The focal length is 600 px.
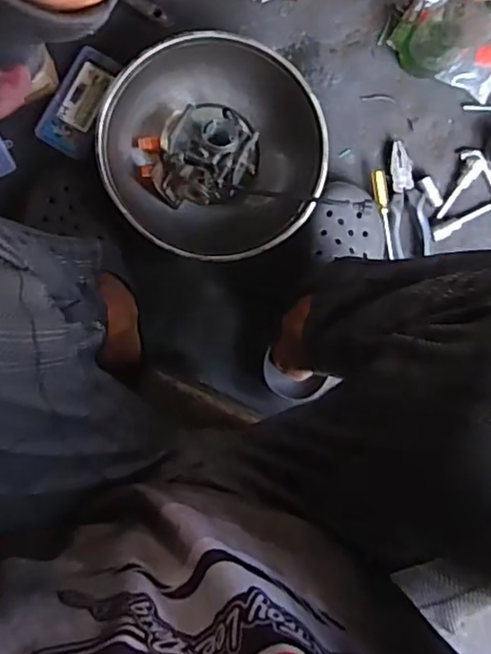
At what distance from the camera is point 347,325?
1.803ft

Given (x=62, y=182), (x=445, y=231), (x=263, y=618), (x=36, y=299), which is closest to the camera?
(x=263, y=618)

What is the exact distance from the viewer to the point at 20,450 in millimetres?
340

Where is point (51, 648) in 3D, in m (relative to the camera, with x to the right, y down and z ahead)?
(-0.080, 0.131, 0.256)

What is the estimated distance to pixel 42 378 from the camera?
1.107 feet

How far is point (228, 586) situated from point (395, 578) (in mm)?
142

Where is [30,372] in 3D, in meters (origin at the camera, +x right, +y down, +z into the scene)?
(-0.117, 0.025, 0.325)

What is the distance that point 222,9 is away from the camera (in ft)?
2.32

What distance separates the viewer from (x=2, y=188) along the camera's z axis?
72.7cm

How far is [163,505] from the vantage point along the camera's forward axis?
0.39 meters

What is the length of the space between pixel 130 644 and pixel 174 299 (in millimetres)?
540

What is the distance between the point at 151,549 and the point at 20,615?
0.396ft

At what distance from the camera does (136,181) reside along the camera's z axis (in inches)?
28.03

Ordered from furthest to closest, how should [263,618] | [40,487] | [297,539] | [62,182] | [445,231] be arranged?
[445,231] → [62,182] → [297,539] → [40,487] → [263,618]

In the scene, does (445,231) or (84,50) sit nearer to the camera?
(84,50)

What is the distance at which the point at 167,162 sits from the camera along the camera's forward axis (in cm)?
71.5

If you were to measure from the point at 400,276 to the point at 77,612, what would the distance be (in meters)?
0.35

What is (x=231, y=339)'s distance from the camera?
80.7 cm

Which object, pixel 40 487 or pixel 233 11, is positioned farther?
pixel 233 11

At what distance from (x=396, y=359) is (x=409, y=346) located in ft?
0.04

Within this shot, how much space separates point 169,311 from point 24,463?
444mm

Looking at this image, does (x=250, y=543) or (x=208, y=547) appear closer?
(x=208, y=547)

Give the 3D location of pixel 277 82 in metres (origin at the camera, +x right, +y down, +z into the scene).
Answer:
(0.037, -0.285, 0.679)
